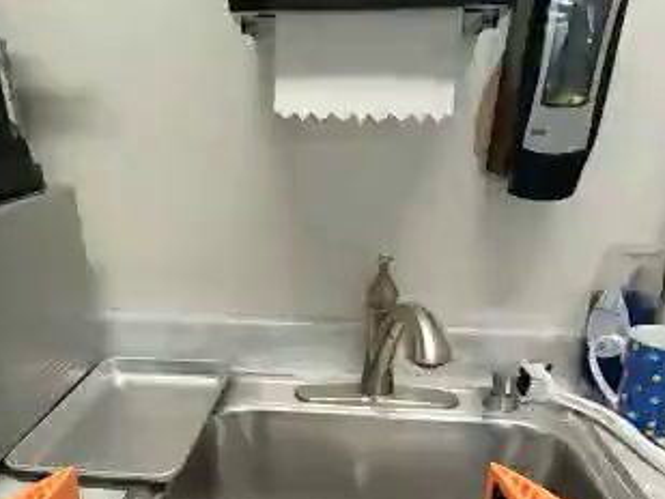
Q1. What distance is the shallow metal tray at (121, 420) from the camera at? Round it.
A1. 72 centimetres or so.

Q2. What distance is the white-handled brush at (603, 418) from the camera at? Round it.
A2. 73 centimetres or so.

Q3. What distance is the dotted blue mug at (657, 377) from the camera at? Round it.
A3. 69 centimetres or so.

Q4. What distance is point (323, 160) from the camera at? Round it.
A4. 84 centimetres or so.

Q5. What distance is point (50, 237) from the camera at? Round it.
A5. 71 centimetres or so.

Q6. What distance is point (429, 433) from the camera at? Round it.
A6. 76 centimetres or so.

